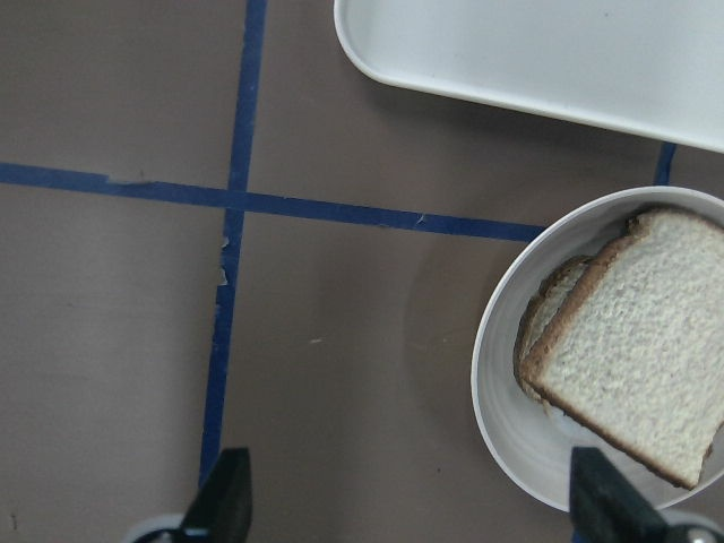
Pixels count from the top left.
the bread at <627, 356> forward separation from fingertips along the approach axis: 0.107 metres.
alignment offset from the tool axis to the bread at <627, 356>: 0.121 metres right / 0.003 metres up.
